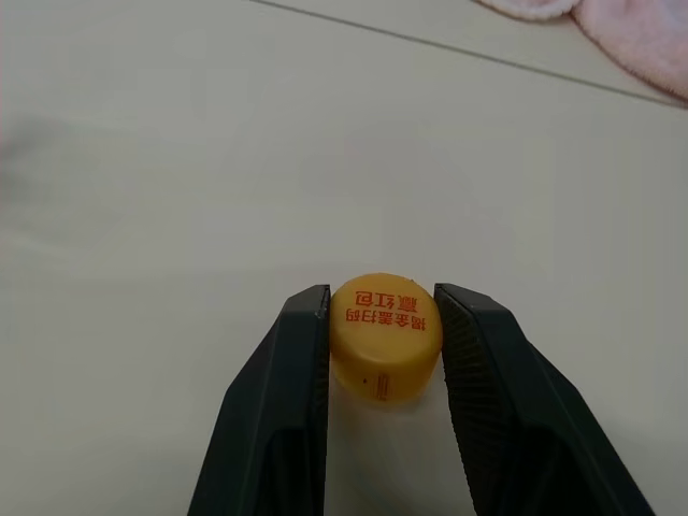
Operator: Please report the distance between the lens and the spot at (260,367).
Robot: 2.7 inches
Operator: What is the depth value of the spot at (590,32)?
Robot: 10.1 inches
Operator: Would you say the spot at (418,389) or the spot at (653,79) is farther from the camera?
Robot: The spot at (653,79)
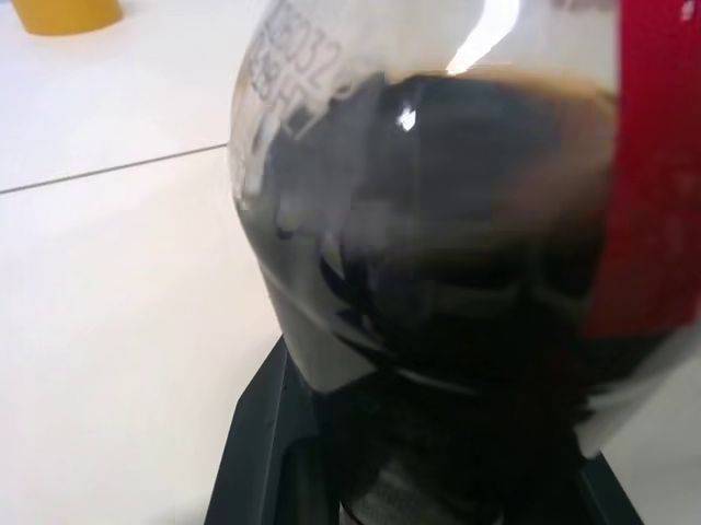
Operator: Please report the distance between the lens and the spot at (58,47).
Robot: 13.4 inches
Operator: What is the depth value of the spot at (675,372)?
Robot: 5.4 inches
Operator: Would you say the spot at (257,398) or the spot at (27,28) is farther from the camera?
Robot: The spot at (27,28)
